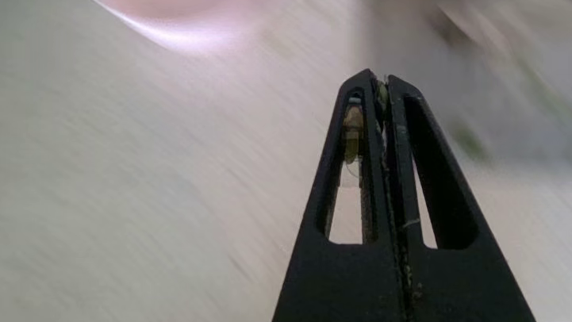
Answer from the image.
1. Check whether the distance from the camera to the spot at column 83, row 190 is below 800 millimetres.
yes
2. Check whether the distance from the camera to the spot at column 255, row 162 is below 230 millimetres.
no
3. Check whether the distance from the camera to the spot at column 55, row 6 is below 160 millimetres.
no
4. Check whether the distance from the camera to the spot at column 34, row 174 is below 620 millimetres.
yes
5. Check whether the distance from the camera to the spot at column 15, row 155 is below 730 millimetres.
yes
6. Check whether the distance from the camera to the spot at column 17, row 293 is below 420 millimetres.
yes
